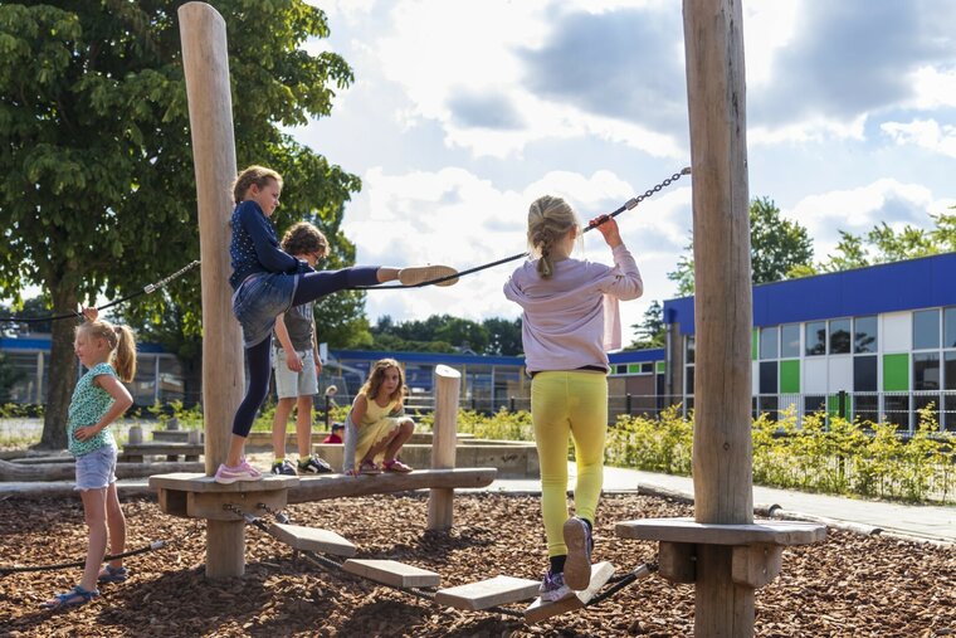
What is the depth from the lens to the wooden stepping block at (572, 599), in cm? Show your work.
Edge pixels: (527, 623), (615, 569)
True size across the view ~ 43.0 cm
Size in pixels = sqrt((615 - 527)**2 + (623 - 569)**2) = 103 px
Focal length ~ 990 px
Depth = focal length * true size / size in pixels = 990 * 43.0 / 103 = 413.3 cm
